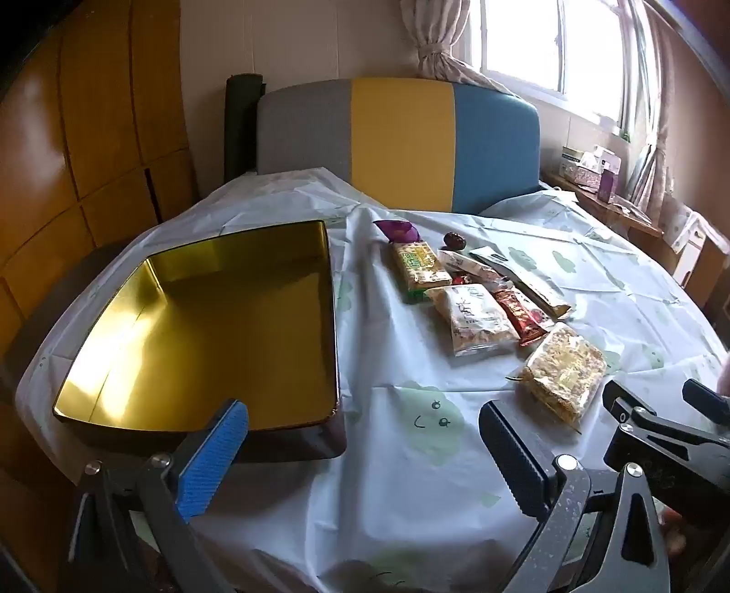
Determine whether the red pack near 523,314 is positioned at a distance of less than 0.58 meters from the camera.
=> yes
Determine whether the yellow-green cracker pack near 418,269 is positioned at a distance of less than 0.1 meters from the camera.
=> no
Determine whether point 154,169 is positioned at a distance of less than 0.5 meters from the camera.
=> no
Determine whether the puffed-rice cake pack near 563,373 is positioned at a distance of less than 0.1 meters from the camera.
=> no
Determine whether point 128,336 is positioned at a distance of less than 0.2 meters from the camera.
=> no
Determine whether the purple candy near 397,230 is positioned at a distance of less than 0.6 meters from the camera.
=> yes
